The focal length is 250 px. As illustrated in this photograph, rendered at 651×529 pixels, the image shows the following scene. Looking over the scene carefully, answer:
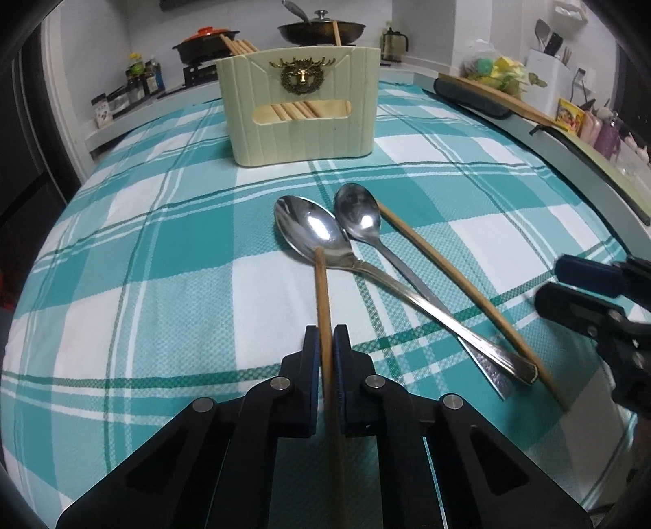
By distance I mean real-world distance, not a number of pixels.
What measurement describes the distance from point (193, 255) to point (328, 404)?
0.138 meters

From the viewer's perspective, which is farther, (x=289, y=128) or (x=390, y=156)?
(x=390, y=156)

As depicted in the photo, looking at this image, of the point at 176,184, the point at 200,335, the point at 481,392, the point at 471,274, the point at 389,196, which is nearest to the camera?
the point at 481,392

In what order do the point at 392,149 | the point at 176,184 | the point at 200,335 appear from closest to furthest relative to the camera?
the point at 200,335
the point at 176,184
the point at 392,149

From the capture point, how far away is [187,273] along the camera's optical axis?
0.158 metres

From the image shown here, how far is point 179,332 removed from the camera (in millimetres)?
130

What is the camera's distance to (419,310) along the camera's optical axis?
13.7cm

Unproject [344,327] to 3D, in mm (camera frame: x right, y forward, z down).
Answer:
(10, 120, 28)

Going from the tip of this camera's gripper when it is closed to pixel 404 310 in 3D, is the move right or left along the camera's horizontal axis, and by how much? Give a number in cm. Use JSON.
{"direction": "right", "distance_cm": 4.7}

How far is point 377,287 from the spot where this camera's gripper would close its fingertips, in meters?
0.044

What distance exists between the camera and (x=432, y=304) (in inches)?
5.42

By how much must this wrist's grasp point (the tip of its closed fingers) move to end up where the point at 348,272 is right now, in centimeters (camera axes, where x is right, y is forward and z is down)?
(1.6, 2.5, -3.3)

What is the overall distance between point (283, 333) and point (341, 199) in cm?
9.8

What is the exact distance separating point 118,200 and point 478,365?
395 millimetres

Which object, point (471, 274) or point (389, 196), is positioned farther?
point (389, 196)

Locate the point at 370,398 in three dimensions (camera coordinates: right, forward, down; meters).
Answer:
(0.015, 0.073, 0.042)

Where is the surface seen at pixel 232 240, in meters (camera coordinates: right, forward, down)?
(-0.067, 0.176, -0.022)

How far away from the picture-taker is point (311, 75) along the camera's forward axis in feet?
0.579

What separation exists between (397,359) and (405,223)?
4.10 inches

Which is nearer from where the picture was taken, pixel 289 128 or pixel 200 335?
pixel 200 335

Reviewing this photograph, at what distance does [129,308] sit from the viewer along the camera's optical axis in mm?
138

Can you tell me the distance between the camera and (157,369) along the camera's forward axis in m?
0.113

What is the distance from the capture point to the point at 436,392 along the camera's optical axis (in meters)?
0.106

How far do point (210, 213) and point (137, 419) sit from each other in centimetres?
17.0

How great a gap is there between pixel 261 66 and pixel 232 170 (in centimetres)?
11.8

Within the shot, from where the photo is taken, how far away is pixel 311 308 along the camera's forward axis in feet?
0.458

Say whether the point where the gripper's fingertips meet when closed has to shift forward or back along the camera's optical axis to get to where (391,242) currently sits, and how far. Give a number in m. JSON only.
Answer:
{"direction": "forward", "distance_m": 0.041}
